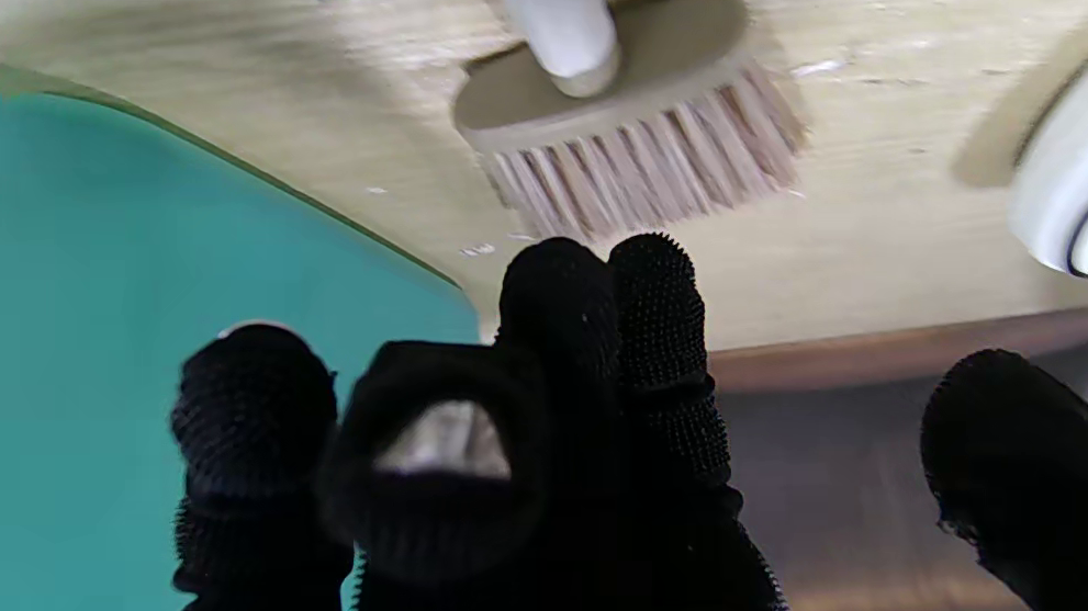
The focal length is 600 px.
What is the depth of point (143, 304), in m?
0.148
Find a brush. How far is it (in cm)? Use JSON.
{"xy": [626, 115], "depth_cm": 14.2}
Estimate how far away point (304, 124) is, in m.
0.173
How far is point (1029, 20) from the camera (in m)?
0.157
